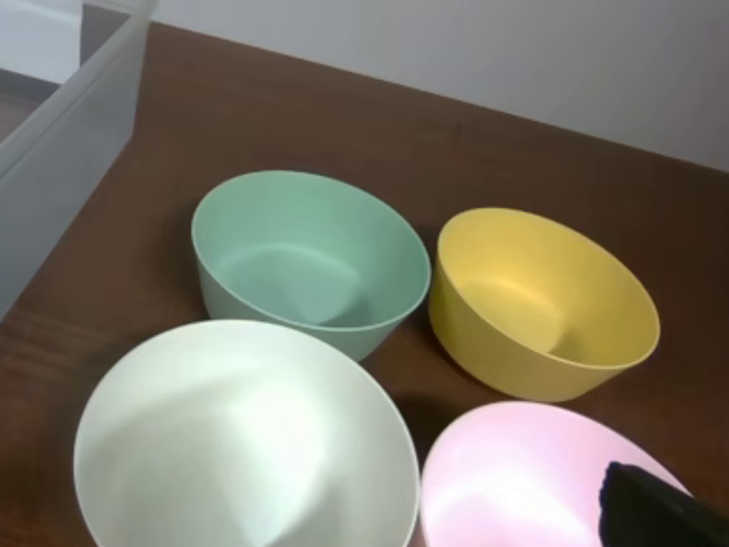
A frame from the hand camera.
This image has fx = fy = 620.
Which is the farther of the teal cup at [313, 260] and the yellow cup at [544, 320] from the gripper's fingertips?
yellow cup
which way must the white bowl at [247, 458] travel sideways to end up centred in the photo?
right
For moving the yellow cup at [544, 320] to the white bowl at [247, 458], state the direction in the image: up or down.
down
